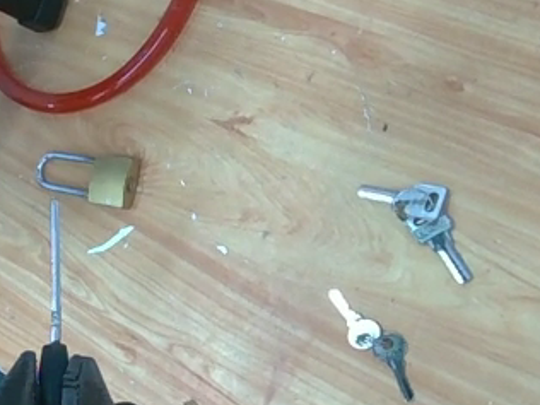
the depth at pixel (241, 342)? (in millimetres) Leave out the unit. 403
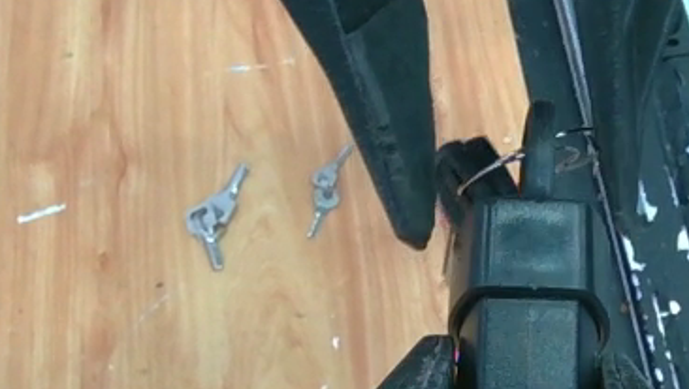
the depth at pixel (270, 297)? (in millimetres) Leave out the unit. 478
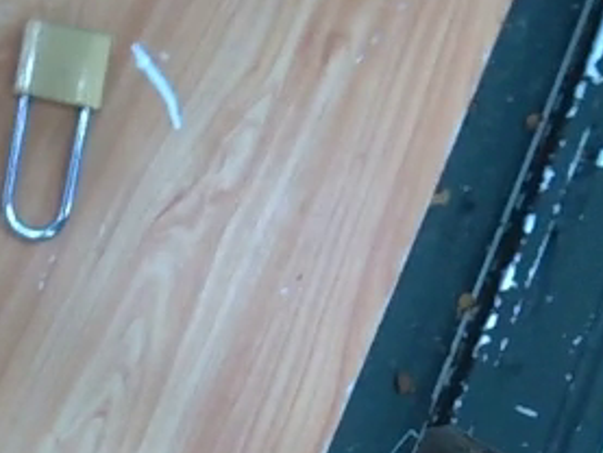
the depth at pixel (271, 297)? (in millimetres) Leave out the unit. 341
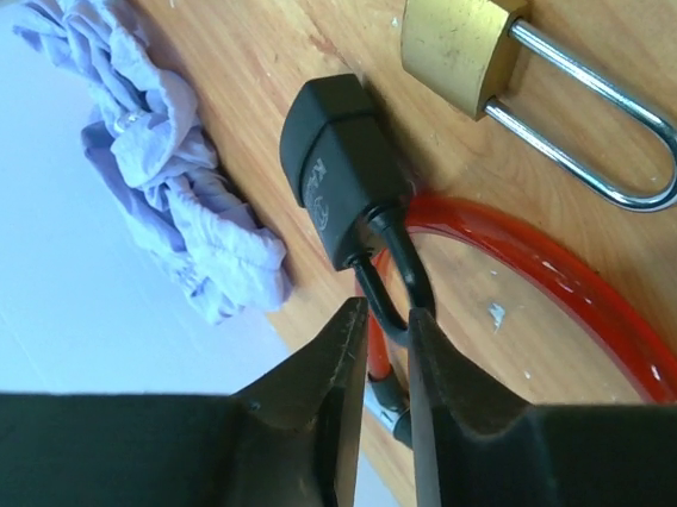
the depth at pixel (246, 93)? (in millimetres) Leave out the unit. 279
